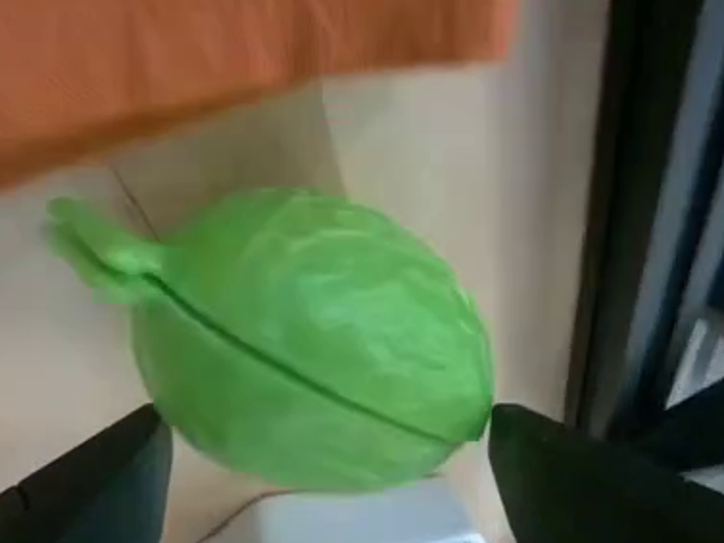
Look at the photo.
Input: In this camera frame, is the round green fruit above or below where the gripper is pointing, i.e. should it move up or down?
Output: up
